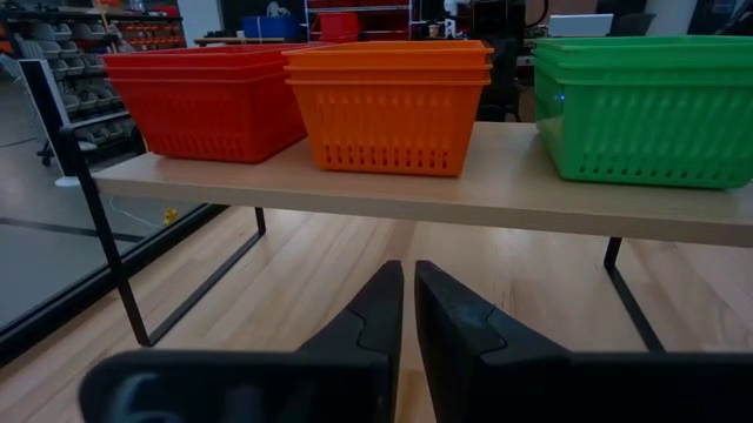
Depth-wise, along the approach, the green basket located at x=644, y=98 lies in front of the fingers by 4.0 inches.
The z-distance from the camera to the red basket located at x=228, y=121 is 9.6 inches.
In the photo, the red basket located at x=228, y=121 is found to the left of the gripper.
To point right at the green basket located at x=644, y=98, the image-frame shift for the gripper is up.
In the camera picture, the jaws need to travel toward the red basket located at x=228, y=121 by going up.
With the gripper as reference, the green basket located at x=644, y=98 sits to the right.
